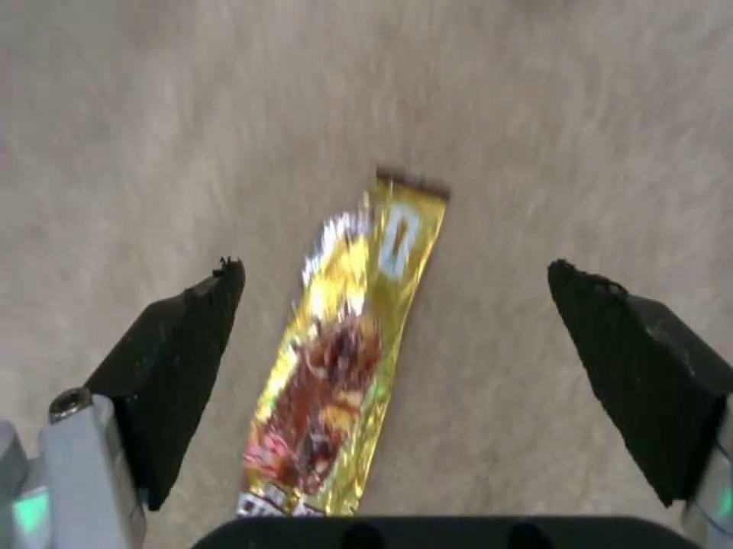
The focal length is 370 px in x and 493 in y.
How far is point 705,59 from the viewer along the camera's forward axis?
264 millimetres

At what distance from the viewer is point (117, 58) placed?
0.27m

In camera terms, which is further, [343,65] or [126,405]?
[343,65]

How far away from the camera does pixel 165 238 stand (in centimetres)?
25.0

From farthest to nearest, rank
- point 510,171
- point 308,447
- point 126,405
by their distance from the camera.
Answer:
point 510,171, point 308,447, point 126,405

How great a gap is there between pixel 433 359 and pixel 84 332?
0.23 m

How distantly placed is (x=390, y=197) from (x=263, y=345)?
10.7cm

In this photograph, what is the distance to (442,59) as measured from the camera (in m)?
0.27

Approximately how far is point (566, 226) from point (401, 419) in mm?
145

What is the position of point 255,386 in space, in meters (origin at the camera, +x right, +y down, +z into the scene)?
(-0.070, 0.053, 0.233)

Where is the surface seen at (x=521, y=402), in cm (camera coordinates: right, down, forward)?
(9.5, 5.9, 22.7)

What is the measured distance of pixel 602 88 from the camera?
26.1 centimetres

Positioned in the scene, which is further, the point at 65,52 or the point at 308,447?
the point at 65,52

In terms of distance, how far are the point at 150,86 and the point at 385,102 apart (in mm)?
171

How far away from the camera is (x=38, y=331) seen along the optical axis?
241mm

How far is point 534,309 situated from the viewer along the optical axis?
23.6cm

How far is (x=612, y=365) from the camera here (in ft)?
0.31

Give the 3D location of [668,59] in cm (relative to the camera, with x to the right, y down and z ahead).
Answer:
(21.8, -11.7, 26.4)

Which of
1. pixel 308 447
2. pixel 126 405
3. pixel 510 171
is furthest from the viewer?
pixel 510 171

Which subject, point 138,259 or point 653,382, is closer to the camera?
point 653,382

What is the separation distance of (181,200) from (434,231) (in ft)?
0.56

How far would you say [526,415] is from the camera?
0.740 feet

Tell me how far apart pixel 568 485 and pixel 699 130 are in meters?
0.21
